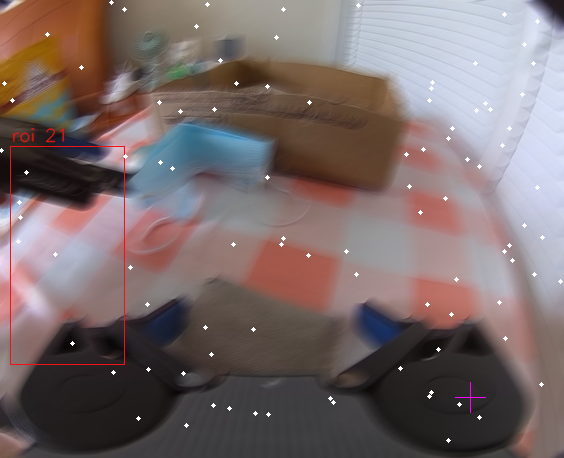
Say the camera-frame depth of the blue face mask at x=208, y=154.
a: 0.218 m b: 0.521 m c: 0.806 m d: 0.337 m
a

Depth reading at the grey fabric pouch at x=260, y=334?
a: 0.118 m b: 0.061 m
a

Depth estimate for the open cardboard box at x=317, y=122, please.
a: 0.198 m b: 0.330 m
a

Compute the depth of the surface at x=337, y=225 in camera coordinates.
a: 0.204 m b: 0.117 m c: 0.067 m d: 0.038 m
a

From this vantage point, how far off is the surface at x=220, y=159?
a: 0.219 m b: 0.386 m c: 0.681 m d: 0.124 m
a

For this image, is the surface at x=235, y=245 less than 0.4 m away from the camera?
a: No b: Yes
b

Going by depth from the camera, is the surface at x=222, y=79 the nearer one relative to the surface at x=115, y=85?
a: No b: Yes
b

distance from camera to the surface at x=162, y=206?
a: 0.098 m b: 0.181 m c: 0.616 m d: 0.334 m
b

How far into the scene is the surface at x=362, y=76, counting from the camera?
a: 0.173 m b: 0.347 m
b

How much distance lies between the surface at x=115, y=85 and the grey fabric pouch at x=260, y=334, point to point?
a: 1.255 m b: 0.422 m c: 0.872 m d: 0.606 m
c

